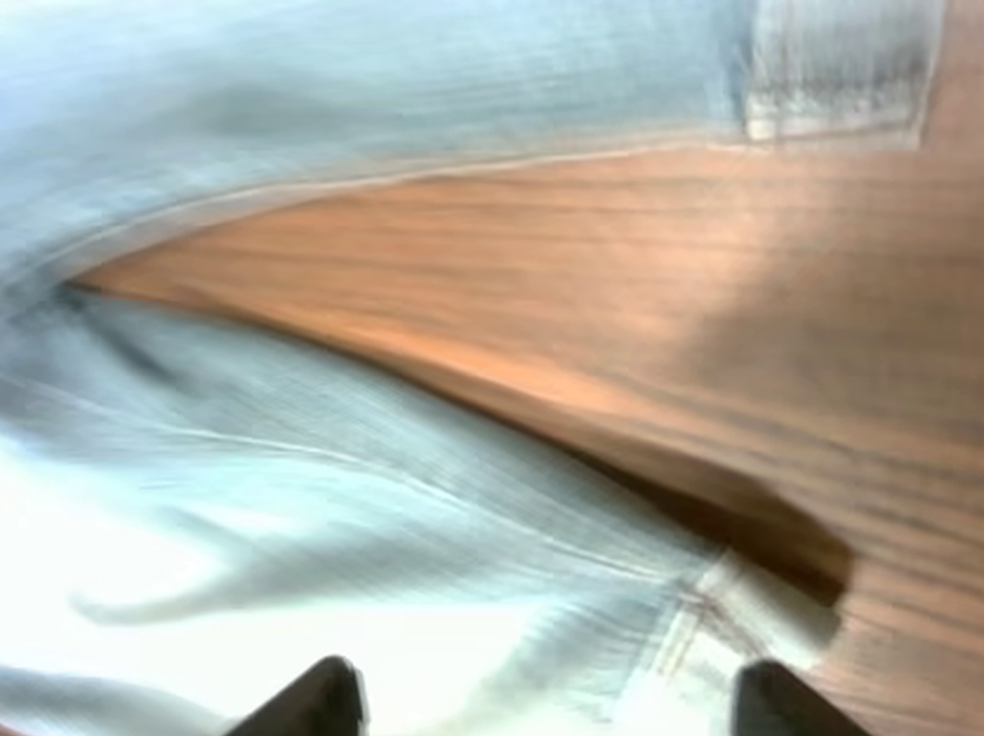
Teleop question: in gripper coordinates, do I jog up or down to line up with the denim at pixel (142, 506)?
down
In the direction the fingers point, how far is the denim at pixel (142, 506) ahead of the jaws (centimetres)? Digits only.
19.0
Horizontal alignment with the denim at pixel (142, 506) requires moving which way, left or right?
left
